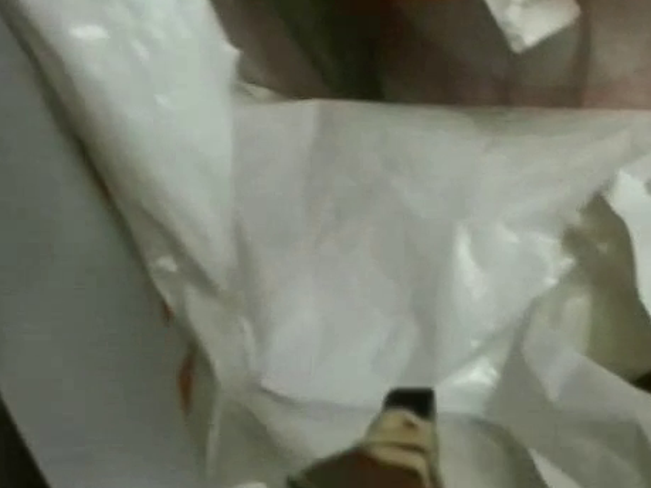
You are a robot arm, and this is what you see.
the surface at [606, 98] z-depth ... 28.5 cm
the surface at [24, 153] z-depth ... 57.1 cm
the surface at [502, 278] z-depth ... 21.5 cm
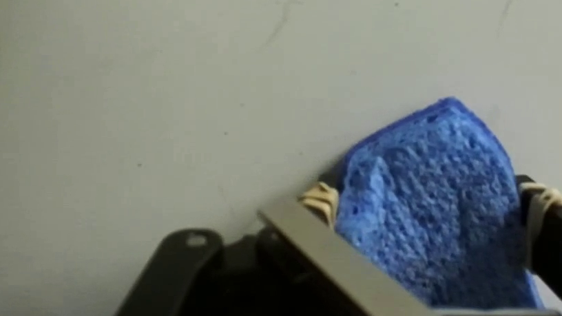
the surface at [529, 304] z-depth ... 14.3 cm
the surface at [413, 221] z-depth ... 14.5 cm
the surface at [474, 95] z-depth ... 15.4 cm
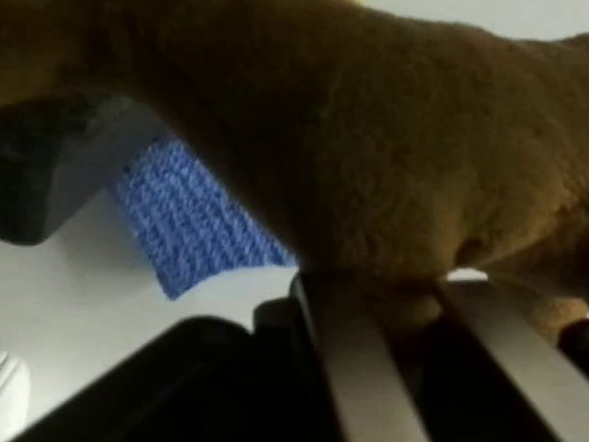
the surface at [347, 172] z-depth ... 12.0 cm
the surface at [513, 370] z-depth ... 10.1 cm
the surface at [232, 310] z-depth ... 33.6 cm
